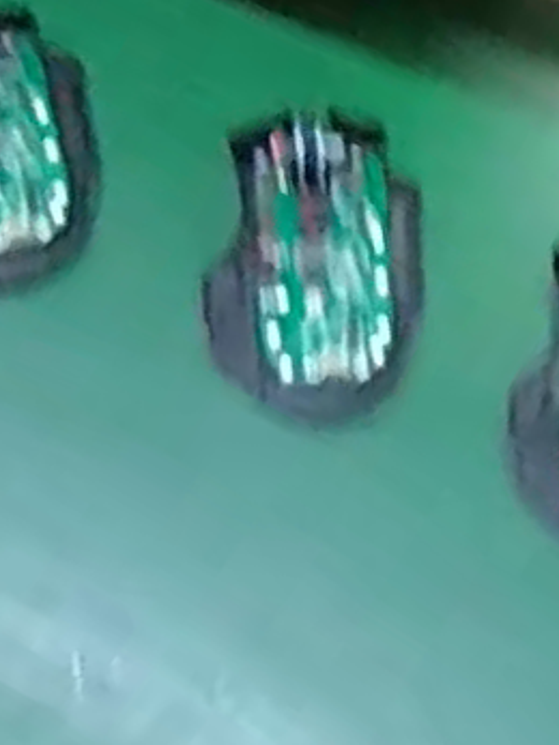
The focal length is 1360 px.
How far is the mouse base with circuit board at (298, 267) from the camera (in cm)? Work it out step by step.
Opposite edges: (314, 112), (314, 427)
Physical size ≈ 11.0 cm
Size in pixels = 427 - 112 = 315 px
Distance from the camera = focal length × physical size / size in pixels = 1360 × 11.0 / 315 = 47.5 cm
